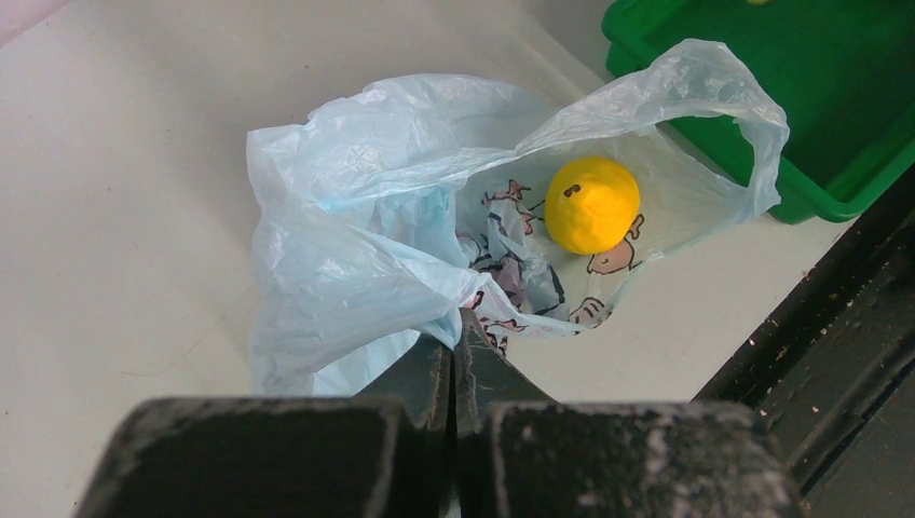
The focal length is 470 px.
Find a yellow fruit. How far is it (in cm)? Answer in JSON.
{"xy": [592, 194], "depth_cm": 32.4}
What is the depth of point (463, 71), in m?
0.446
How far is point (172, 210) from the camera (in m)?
0.421
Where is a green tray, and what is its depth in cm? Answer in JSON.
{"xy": [824, 49], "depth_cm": 43.4}
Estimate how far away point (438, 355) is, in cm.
10.2
